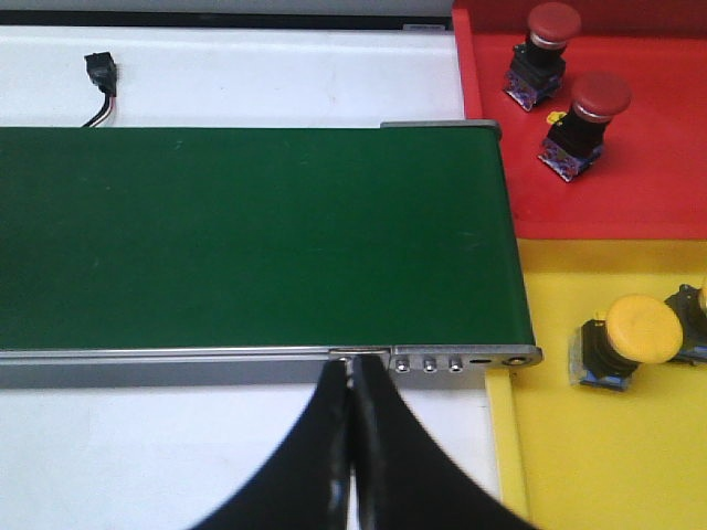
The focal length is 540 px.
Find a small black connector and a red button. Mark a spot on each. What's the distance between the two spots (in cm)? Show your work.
Small black connector: pixel (102, 69), depth ≈ 45.2 cm
Red button: pixel (554, 21), depth ≈ 39.0 cm
Gap in the image plane ≈ 35.0 cm
Depth gap = 45.2 − 39.0 = 6.2 cm
Distance = √(gap in the image plane² + depth gap²) = √(35.0² + 6.2²) = 35.5 cm
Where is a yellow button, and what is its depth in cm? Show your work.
Position in the image: (644, 330)
Edge pixels: (607, 329), (681, 329)
Apparent size = 681 − 607 = 74 px
Physical size ≈ 3.7 cm
Distance from the camera = focal length × physical size / apparent size = 540 × 3.7 / 74 = 27.0 cm
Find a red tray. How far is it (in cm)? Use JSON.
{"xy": [644, 192], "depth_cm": 41.2}
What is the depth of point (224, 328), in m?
0.29
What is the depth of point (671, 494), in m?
0.31
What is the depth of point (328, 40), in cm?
49.5
